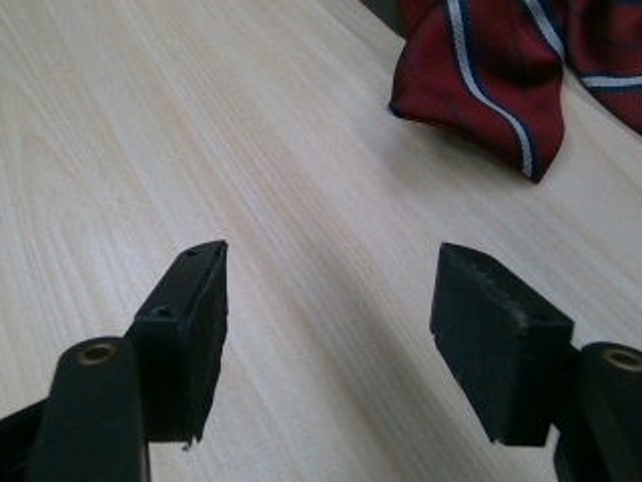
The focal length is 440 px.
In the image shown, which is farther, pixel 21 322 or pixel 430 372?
pixel 21 322

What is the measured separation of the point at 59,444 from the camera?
49 millimetres

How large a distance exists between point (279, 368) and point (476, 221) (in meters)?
0.086

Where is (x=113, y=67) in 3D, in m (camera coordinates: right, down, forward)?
(-0.099, -0.083, 0.200)

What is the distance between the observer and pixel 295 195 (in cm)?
16.9

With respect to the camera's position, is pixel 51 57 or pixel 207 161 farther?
pixel 51 57

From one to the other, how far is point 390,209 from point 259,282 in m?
0.055

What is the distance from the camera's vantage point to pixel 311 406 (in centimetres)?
14.5

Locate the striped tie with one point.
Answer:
(508,69)

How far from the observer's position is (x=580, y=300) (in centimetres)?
14.6

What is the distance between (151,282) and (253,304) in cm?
4.2

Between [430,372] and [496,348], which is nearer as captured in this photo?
[496,348]

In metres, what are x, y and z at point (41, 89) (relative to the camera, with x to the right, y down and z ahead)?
(-0.137, -0.074, 0.202)

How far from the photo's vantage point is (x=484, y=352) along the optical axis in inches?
3.29

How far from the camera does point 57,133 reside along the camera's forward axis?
19.3cm

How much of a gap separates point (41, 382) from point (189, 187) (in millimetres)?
94

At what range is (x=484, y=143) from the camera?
14.6cm

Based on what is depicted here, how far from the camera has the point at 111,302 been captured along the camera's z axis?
0.164 metres
